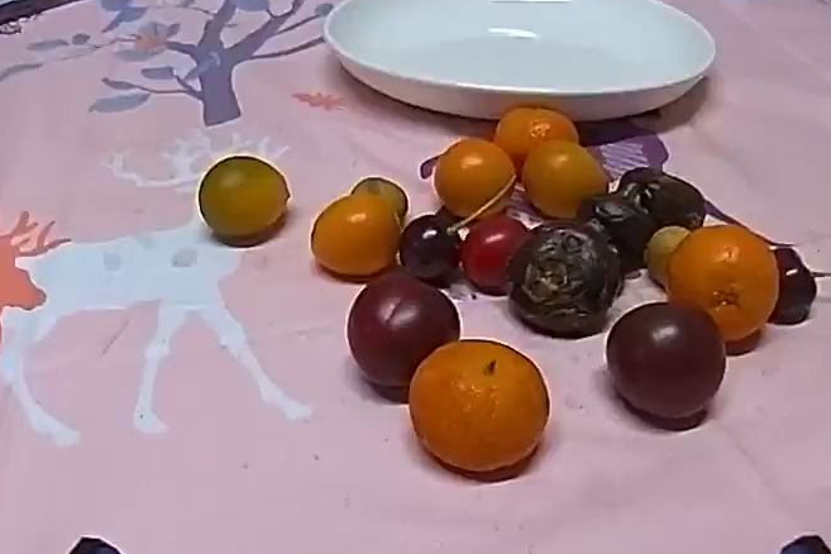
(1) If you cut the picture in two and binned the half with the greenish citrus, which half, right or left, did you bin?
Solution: Left
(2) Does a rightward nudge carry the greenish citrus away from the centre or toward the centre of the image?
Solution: Toward the centre
